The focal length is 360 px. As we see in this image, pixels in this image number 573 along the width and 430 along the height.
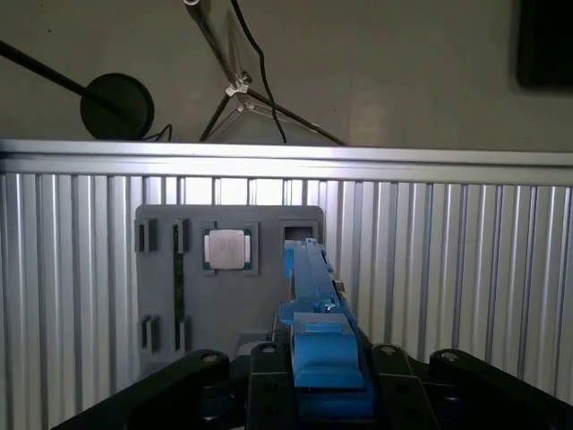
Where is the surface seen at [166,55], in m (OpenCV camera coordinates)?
(-0.406, -0.560, 1.201)

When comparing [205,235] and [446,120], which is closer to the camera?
[205,235]

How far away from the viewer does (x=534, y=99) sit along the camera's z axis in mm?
1199

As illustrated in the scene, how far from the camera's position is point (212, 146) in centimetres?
39.5

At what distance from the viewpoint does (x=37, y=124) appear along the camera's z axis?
1.221 m

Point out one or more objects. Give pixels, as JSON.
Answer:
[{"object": "blue bracket", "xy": [316, 309]}]

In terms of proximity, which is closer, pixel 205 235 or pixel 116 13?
pixel 205 235

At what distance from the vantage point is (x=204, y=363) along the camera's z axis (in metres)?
0.106

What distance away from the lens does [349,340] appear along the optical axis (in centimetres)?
10.9

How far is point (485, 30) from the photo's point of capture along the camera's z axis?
1191 mm

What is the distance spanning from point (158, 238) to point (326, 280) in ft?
0.875

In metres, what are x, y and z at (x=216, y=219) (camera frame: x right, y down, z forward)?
(-0.076, -0.001, 0.388)

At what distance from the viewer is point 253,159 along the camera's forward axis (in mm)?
395

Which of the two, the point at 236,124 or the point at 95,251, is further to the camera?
the point at 236,124

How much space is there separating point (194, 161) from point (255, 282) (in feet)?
0.493

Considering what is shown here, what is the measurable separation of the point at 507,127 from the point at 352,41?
606 mm

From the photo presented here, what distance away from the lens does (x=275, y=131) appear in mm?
1171

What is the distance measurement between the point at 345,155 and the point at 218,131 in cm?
84.9
